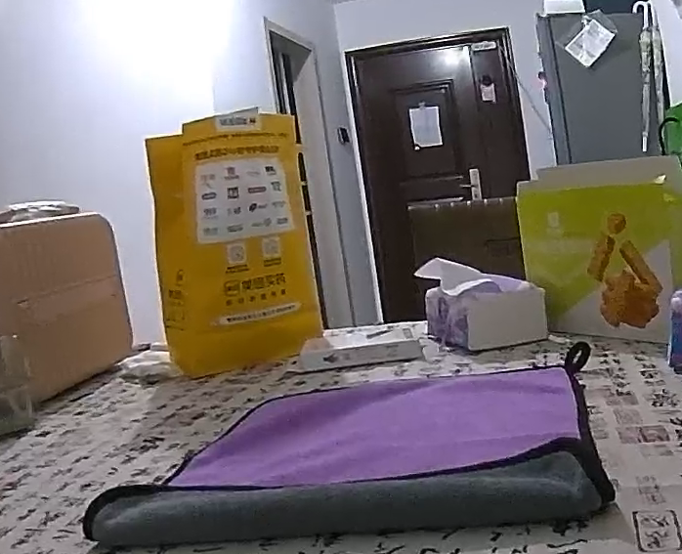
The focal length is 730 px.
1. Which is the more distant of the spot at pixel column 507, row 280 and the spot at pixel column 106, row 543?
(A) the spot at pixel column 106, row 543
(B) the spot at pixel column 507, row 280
B
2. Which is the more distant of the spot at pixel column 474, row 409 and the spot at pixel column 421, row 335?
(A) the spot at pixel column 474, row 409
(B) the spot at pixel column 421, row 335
B
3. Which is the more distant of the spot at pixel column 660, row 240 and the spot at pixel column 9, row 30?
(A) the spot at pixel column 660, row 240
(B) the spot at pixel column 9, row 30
B
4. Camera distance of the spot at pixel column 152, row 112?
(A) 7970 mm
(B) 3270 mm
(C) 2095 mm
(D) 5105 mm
B
